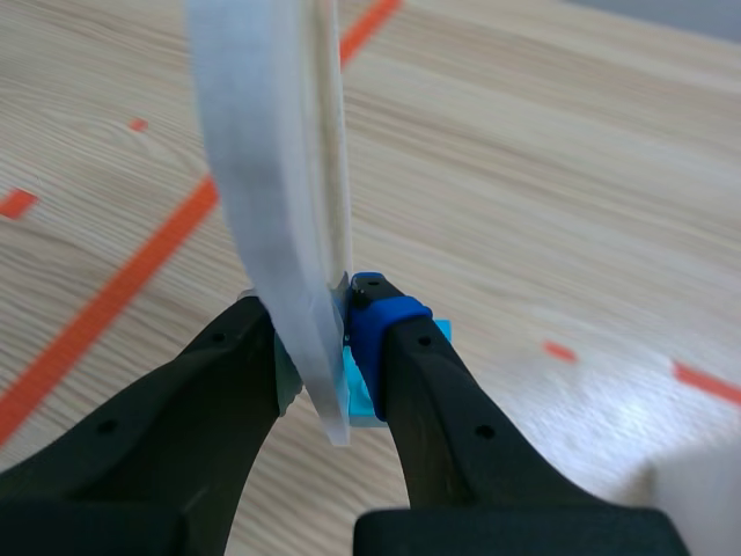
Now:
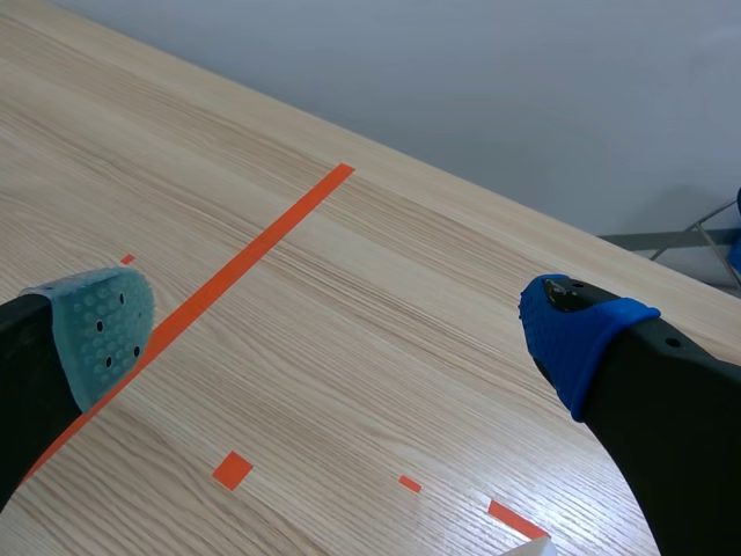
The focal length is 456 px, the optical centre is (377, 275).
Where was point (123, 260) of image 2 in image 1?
[132, 126]
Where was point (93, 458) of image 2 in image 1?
[135, 356]
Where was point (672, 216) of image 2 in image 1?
out of view
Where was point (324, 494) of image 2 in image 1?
hidden
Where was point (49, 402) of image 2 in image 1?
on the gripper
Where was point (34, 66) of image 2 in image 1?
out of view
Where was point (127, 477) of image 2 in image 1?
hidden
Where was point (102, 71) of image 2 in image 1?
out of view
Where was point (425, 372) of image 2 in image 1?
[548, 216]
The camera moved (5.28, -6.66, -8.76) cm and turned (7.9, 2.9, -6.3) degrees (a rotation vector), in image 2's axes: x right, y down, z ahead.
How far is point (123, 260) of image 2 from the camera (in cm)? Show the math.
Match in image 1: (132, 126)
Lens distortion: small
Corrected for the turn = (132, 126) rotated by (-7.9, -2.9, 6.3) degrees = (126, 163)
Disparity in y = 163 - 260 = -97 px
Pixels from centre = 163 - 275 = -112 px
Depth = (focal length * move down - pixels from centre * move ahead) / disparity = (456 * (-6.66) - (-112) * (-8.76)) / (-97) = (-3036.96 - 981.12) / (-97) = -4018.08 / (-97) = 41.4 cm
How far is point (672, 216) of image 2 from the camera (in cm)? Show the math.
Match in image 1: out of view, so can't triangulate
Depth by eye ~ 133.3 cm
